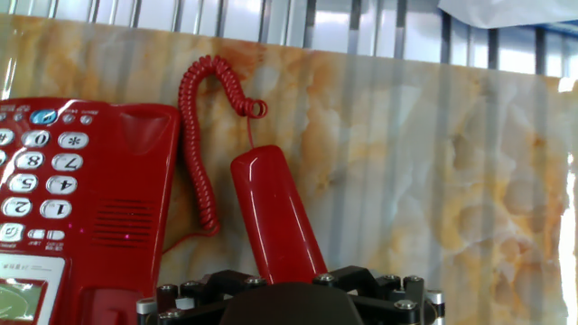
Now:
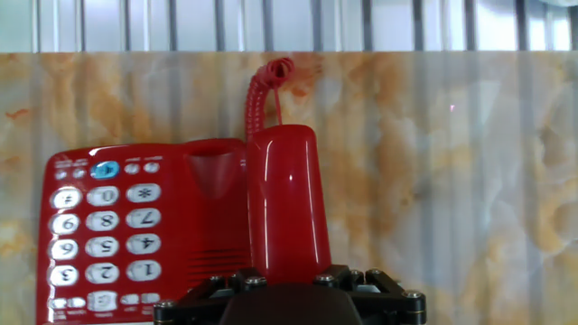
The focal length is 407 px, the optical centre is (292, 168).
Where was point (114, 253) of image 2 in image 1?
[32, 190]
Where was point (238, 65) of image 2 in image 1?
[188, 45]
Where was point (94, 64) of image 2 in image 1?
[59, 30]
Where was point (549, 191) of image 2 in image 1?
[456, 193]
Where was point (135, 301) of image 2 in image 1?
[41, 236]
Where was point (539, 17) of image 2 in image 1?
[463, 37]
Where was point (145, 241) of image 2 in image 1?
[64, 183]
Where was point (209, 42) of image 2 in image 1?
[166, 23]
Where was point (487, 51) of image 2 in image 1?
[412, 60]
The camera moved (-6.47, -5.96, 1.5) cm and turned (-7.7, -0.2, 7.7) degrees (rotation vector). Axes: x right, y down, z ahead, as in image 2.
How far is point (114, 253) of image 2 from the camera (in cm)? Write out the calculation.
Match in image 1: (32, 190)
Lens distortion: small
Corrected for the turn = (32, 190) rotated by (7.7, 0.2, -7.7) degrees = (37, 170)
Disparity in y = 170 − 253 = -83 px
Pixels from centre = 170 − 168 = 2 px
Depth = (focal length × move down − pixels from centre × move ahead) ÷ disparity = (407 × (-5.96) − 2 × 1.5) ÷ (-83) = (-2425.72 − 3) ÷ (-83) = -2428.72 ÷ (-83) = 29.3 cm
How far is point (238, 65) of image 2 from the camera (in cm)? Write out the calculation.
Match in image 1: (188, 45)
Lens distortion: small
Corrected for the turn = (188, 45) rotated by (7.7, 0.2, -7.7) degrees = (164, -1)
Disparity in x = 164 − 238 = -74 px
Pixels from centre = 164 − 292 = -128 px
Depth = (focal length × move right − pixels from centre × move ahead) ÷ disparity = (407 × (-6.47) − (-128) × 1.5) ÷ (-74) = (-2633.29 − (-192)) ÷ (-74) = -2441.29 ÷ (-74) = 33.0 cm
